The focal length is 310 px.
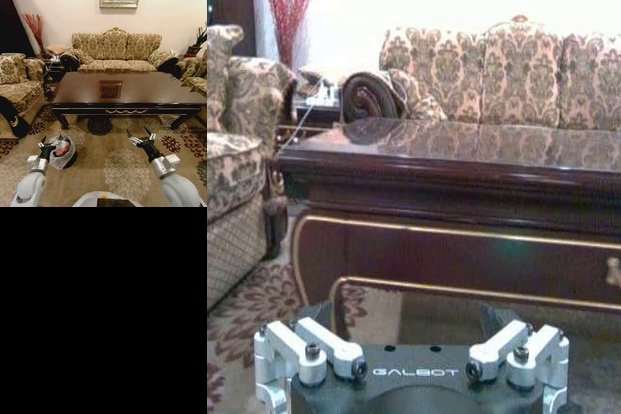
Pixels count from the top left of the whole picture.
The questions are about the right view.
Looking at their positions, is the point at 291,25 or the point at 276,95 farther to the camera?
the point at 291,25

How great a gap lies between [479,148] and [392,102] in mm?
1212

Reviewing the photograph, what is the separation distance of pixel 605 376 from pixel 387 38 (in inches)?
80.12

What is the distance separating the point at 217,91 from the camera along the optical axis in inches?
46.26

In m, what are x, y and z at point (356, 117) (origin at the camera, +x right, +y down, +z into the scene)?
(-0.342, -0.393, 1.806)

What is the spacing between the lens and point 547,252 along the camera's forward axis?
2.009 ft

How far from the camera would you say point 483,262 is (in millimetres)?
624

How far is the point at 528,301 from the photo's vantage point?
0.63 m

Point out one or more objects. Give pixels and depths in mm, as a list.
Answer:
- table [492,170]: 554 mm

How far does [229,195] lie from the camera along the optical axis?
0.98 m

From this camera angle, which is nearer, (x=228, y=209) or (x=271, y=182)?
(x=228, y=209)

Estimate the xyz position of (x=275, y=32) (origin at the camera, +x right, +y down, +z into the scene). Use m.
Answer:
(-1.137, -1.068, 2.448)

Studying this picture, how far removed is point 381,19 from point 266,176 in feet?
5.67

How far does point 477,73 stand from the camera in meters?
2.31

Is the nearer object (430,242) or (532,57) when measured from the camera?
(430,242)

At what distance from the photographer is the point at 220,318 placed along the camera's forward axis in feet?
3.42

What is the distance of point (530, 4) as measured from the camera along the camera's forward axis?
249.0 centimetres

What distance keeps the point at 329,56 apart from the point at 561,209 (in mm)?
2518
